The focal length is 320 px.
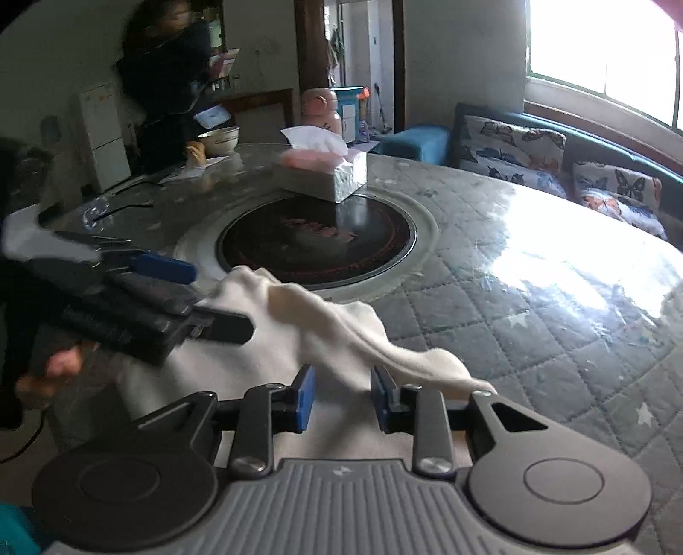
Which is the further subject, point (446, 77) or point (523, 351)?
point (446, 77)

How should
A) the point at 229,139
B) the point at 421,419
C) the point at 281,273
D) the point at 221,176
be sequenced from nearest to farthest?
the point at 421,419, the point at 281,273, the point at 221,176, the point at 229,139

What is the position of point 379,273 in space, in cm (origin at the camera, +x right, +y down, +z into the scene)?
(3.5, -2.3, 29.2)

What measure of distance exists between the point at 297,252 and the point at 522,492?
31.0cm

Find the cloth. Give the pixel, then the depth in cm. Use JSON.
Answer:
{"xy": [341, 324], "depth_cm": 19.0}

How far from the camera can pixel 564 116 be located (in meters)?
1.400

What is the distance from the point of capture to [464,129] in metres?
1.468

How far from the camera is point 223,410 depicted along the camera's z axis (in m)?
0.085

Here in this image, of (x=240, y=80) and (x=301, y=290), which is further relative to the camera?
(x=240, y=80)

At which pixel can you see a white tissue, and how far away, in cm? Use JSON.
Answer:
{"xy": [316, 139], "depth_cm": 41.9}

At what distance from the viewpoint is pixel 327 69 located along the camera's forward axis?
6.625 feet

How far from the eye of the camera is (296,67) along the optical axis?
189.2 centimetres

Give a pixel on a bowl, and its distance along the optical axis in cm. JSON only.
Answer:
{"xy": [220, 139], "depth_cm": 69.9}

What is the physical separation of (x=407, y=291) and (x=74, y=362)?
0.262 metres

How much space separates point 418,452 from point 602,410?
197mm

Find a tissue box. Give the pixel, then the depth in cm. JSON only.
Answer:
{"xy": [328, 171], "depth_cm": 39.8}

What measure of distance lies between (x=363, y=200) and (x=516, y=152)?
1404 mm

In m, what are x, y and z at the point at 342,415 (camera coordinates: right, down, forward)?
(0.001, 0.060, 0.154)

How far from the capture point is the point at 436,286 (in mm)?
271

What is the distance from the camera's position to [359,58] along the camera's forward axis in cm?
316.2

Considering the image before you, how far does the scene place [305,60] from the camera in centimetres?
183.8
